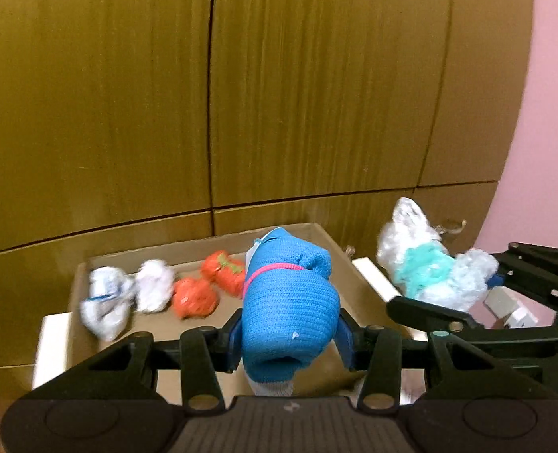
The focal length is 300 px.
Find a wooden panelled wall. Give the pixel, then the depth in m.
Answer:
(293, 95), 0.301 m

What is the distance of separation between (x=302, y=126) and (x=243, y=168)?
0.082m

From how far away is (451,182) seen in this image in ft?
1.520

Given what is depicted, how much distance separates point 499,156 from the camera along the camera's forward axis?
0.478 meters

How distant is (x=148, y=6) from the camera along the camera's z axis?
0.204 meters

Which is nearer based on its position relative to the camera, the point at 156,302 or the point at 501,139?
the point at 156,302

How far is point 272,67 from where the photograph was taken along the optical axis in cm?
27.6

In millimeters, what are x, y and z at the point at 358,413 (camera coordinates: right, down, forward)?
(17, 40, 53)

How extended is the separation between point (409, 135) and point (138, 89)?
0.349 metres

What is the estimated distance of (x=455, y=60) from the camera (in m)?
0.326

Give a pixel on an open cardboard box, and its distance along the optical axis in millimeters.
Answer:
(346, 281), 320 millimeters

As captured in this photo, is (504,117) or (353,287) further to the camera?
(504,117)

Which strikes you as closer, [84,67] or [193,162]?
[84,67]

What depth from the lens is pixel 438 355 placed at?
0.239 feet

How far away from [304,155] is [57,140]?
283mm

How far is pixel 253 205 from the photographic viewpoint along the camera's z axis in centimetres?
36.2

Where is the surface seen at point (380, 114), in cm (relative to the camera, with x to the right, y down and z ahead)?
(12.9, -14.5, 34.6)

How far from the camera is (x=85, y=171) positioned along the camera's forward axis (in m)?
0.260

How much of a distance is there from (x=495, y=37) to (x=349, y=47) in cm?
30.5
